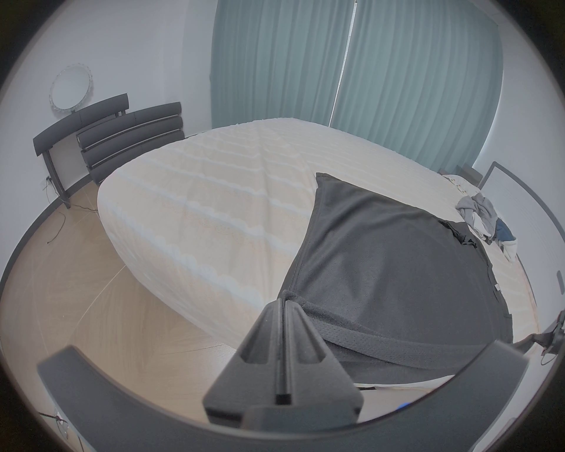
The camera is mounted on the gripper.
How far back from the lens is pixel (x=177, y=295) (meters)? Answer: 0.184 meters
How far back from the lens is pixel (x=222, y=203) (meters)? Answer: 0.226 meters
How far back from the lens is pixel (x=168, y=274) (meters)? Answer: 0.164 meters
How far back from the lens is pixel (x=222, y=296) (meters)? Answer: 0.146 meters
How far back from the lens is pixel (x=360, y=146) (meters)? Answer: 0.730 meters
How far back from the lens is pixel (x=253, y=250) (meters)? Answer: 0.176 meters
